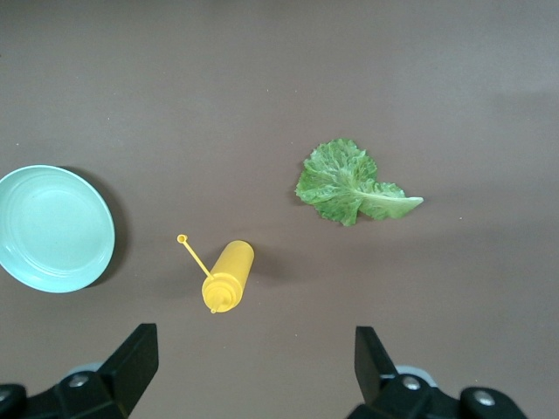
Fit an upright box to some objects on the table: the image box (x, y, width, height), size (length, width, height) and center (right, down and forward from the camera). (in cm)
- yellow squeeze bottle: [177, 235, 77, 78]; [9.9, 4.7, 15.6]; [-7.8, 5.7, 45.0] cm
- green lettuce leaf: [295, 139, 129, 87]; [15.6, 10.8, 3.4]; [10.4, -2.6, 48.9] cm

